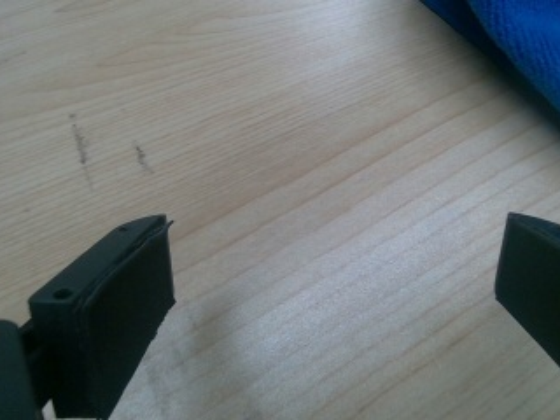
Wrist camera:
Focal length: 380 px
<question>Measure the surface at (x=419, y=88) to the surface at (x=319, y=32), straight line.</question>
<answer>About 2 in.</answer>
<question>Does the camera see the surface at (x=448, y=398) at a greater distance than the surface at (x=230, y=62)? Yes or no?</question>
<answer>No.</answer>
<question>Looking at this photo, what's the depth of the surface at (x=480, y=109)?</question>
<answer>About 6 in.</answer>
<question>Where along the depth axis is the surface at (x=419, y=88), counting from the camera?</question>
<answer>About 6 in.</answer>
<question>Is it more than 6 in from the camera to the surface at (x=216, y=377)? Yes or no?</question>
<answer>No.</answer>
<question>Compute the norm of the vector from the surface at (x=480, y=109) to the surface at (x=216, y=377).</question>
<answer>About 5 in.</answer>
<question>Measure the straight-line distance from the surface at (x=230, y=62) to the surface at (x=448, y=398).</question>
<answer>About 6 in.</answer>
